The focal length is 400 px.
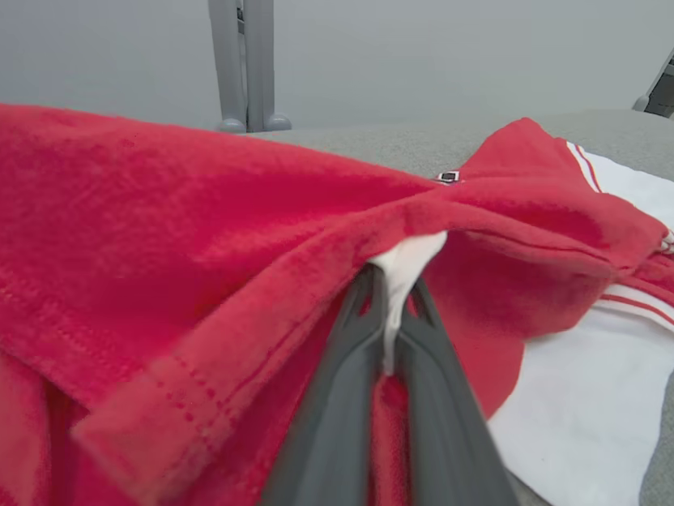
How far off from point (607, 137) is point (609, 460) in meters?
0.352

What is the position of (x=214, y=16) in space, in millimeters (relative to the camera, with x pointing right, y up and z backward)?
(-149, 288, -486)

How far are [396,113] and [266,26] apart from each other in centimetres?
25.8

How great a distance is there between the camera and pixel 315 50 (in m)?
0.557

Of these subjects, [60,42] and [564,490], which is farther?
[60,42]

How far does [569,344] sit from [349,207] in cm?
12.8

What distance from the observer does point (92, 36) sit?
18.01 inches

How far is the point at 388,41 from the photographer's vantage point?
0.583 metres

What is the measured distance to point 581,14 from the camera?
0.673m

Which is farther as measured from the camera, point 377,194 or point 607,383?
point 607,383

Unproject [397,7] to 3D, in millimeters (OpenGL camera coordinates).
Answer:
(87, 354, -552)

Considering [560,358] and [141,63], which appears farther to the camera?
[141,63]

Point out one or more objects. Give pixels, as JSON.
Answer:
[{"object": "garment", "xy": [125, 250]}]

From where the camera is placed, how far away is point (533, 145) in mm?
280

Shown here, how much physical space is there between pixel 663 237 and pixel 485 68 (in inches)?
23.42

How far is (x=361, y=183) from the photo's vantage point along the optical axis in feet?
0.433

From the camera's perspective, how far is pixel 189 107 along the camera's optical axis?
21.66 inches

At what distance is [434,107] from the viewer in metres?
0.698
